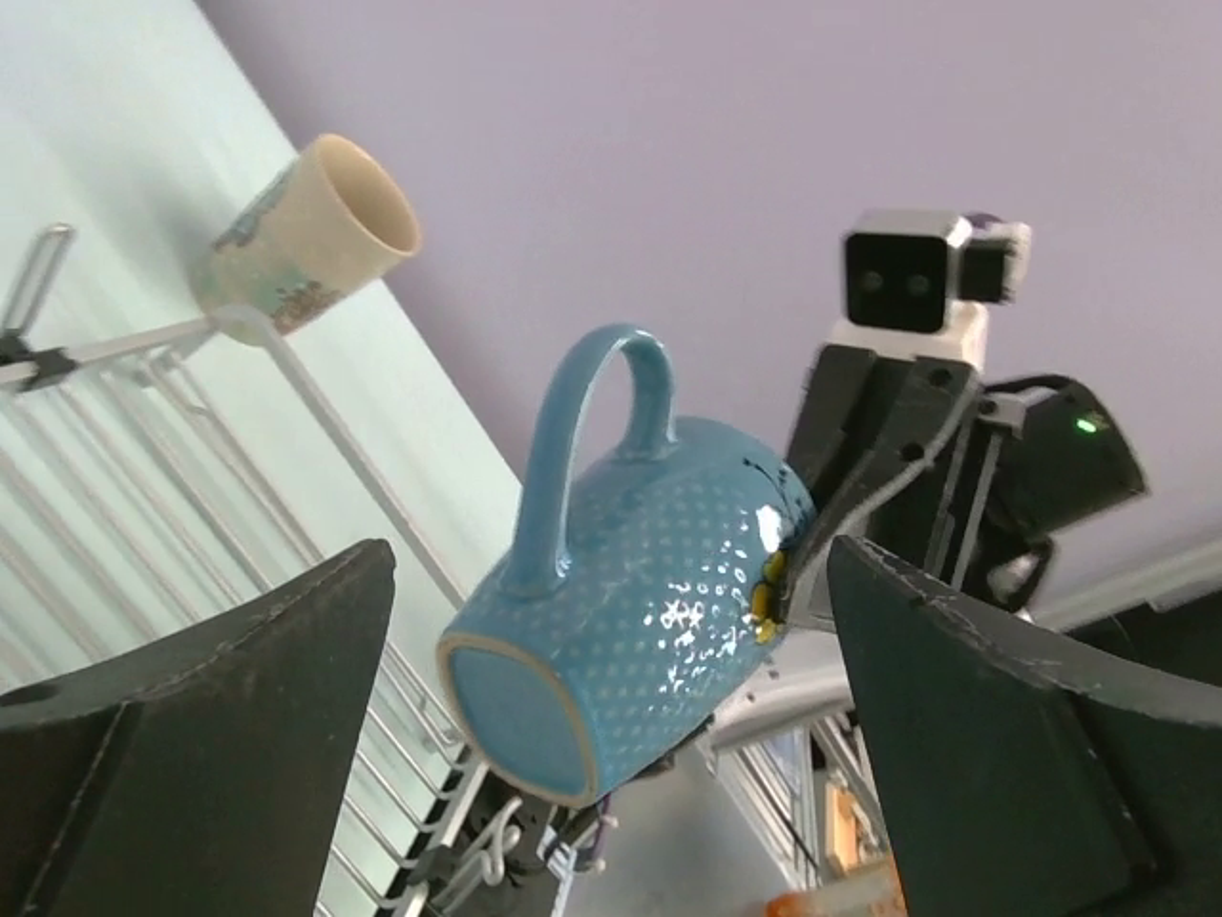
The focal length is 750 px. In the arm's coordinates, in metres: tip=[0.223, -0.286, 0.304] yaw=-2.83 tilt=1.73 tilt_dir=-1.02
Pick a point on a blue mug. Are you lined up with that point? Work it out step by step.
Blue mug: pixel (617, 621)
Going straight down, the gripper lands: left of the picture
Offset right in the picture ≈ 0.027 m
Offset up in the picture ≈ 0.013 m
Picture right, in the arm's axes = (cos(yaw), sin(yaw)) = (cos(-2.83), sin(-2.83)) = (-0.952, -0.307)
Picture up, in the arm's axes = (-sin(yaw), cos(yaw)) = (0.307, -0.952)
Move = offset right · picture right + offset up · picture up = 0.027 · (-0.952, -0.307) + 0.013 · (0.307, -0.952) = (-0.022, -0.021) m
Goal = tip + move = (0.223, -0.286) + (-0.022, -0.021) = (0.201, -0.307) m
Distance to move = √((-0.022)² + (-0.021)²) = 0.030 m
Lined up (within 0.02 m)? 0.030 ≥ 0.02, so no
